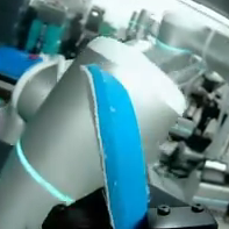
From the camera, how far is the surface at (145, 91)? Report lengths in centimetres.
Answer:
15.8
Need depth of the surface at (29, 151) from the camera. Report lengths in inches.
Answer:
6.4
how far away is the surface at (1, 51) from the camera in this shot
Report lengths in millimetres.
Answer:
1416
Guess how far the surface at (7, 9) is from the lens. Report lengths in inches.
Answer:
60.2
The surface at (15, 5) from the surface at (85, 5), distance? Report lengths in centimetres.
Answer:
298.7
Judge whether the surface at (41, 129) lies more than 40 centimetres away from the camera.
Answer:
no
